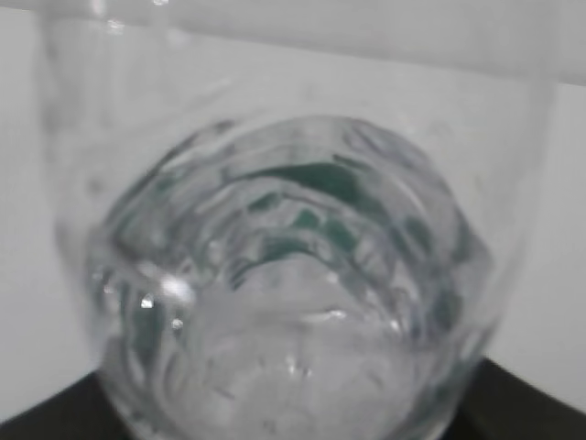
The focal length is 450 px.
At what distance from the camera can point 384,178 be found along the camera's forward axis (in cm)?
30.3

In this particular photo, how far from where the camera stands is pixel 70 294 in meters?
0.23

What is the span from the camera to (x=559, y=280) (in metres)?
0.24

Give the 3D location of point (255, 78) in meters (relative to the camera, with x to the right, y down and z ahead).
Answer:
(-0.036, -0.114, 0.412)

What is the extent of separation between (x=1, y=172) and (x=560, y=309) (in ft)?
1.13

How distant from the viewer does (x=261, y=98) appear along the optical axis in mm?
385

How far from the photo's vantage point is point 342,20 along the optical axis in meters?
0.44

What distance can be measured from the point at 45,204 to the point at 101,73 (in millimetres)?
183

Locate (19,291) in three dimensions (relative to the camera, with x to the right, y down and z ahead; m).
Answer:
(-0.140, 0.044, 0.230)

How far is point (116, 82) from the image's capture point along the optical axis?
0.40 meters

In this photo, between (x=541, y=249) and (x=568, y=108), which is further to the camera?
(x=568, y=108)

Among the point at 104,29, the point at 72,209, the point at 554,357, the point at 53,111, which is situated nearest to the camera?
the point at 554,357

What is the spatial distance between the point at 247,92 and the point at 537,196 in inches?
9.46

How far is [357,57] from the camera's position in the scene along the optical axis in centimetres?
44.9

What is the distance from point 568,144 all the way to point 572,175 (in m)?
0.04

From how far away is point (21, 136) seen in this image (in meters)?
0.34

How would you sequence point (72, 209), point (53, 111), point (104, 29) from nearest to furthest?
1. point (72, 209)
2. point (53, 111)
3. point (104, 29)

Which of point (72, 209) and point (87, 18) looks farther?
point (87, 18)

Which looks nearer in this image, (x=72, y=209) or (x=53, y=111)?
(x=72, y=209)

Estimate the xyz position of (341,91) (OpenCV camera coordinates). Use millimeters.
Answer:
(40, -98, 395)

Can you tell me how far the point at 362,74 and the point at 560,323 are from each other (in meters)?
0.28

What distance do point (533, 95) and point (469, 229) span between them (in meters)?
0.19

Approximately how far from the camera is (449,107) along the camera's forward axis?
375 millimetres
